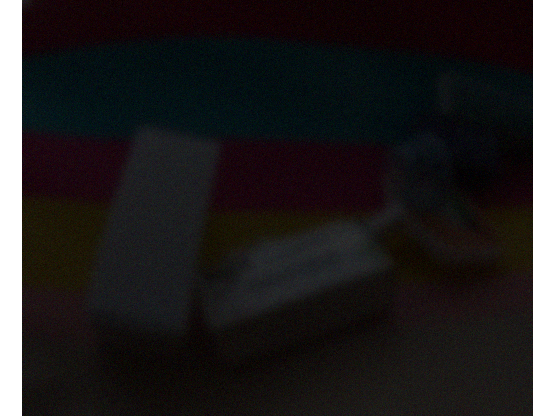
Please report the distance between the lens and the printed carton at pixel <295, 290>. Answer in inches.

5.9 inches.

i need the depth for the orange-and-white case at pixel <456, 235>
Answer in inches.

6.9 inches.

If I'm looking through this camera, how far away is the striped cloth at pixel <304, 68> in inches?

9.5 inches.

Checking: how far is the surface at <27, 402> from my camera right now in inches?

5.3 inches.

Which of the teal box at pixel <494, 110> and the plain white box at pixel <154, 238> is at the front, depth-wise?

The plain white box.

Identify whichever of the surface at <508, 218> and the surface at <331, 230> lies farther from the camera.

The surface at <508, 218>.

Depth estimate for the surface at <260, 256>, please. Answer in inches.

6.6 inches.

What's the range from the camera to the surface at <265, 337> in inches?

6.0 inches.

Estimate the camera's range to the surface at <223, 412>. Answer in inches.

5.7 inches.

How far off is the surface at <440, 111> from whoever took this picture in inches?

8.5 inches.

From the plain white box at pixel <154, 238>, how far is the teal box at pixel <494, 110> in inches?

7.4 inches.

